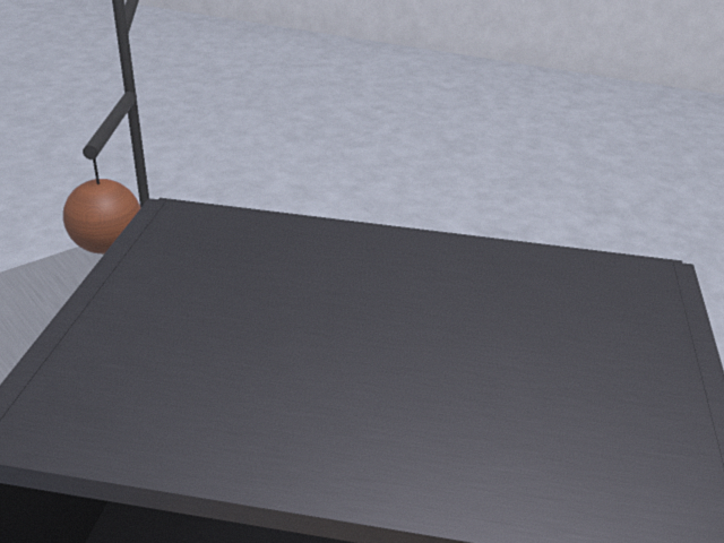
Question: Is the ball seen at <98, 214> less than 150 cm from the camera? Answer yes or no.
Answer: yes

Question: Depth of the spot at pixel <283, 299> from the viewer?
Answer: approx. 48.0 cm

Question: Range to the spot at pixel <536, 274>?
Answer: approx. 51.0 cm

